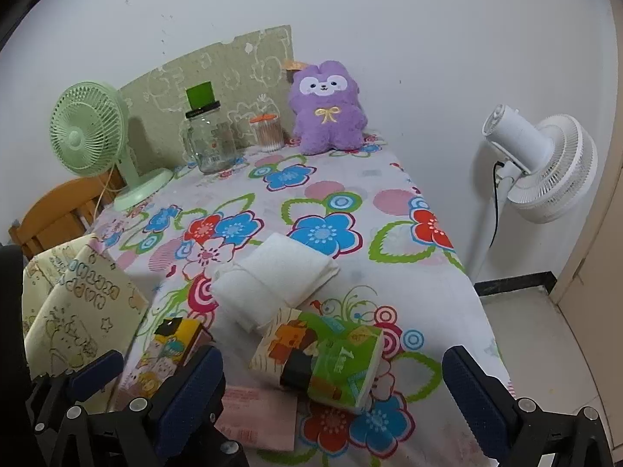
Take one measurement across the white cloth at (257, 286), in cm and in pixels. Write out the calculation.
True size: about 8.8 cm
Endpoints: (224, 310), (311, 248)
Size in the image = sqrt((311 - 224)^2 + (310 - 248)^2) = 107 px
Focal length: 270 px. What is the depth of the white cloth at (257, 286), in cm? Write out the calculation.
Depth = focal length * true size / size in the image = 270 * 8.8 / 107 = 22.2 cm
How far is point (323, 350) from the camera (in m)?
0.151
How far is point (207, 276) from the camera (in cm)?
25.0
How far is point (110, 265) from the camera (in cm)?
17.5
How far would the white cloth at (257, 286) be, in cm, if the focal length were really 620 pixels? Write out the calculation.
Depth = focal length * true size / size in the image = 620 * 8.8 / 107 = 51.0 cm
